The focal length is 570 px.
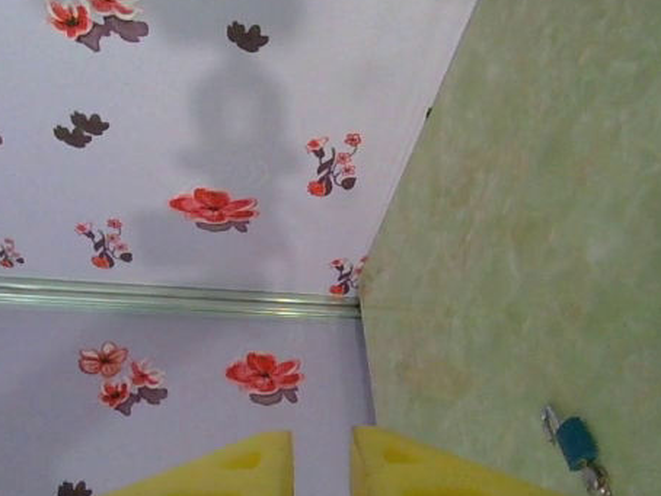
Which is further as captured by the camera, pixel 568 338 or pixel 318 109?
pixel 318 109

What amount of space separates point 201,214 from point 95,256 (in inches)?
7.46

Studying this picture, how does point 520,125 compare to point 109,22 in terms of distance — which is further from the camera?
point 109,22

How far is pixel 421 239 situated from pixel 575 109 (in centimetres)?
28.6

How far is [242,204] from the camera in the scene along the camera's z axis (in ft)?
2.508

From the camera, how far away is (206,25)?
555 millimetres

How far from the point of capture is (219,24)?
0.555m

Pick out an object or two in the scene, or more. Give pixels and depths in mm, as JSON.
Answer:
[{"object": "key", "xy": [574, 441], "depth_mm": 362}]

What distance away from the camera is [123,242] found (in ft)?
2.657

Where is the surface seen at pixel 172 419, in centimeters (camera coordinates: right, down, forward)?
(-22.5, 24.4, 80.4)

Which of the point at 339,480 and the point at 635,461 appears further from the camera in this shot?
the point at 339,480

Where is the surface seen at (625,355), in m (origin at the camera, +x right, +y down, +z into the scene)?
(0.172, 0.063, 0.337)

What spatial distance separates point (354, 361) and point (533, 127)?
1.848 feet

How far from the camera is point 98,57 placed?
574 millimetres

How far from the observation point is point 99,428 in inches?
30.52

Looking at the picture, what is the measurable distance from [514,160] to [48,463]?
685 mm

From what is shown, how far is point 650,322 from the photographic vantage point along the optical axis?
0.320 m

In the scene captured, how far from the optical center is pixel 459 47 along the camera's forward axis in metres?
0.588
